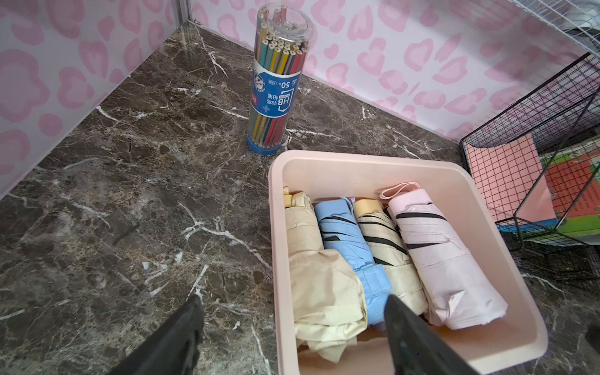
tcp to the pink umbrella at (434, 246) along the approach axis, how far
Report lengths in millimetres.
138 mm
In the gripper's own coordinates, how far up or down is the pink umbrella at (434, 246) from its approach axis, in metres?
down 0.09 m
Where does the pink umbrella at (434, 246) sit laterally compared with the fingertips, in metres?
right 0.18 m
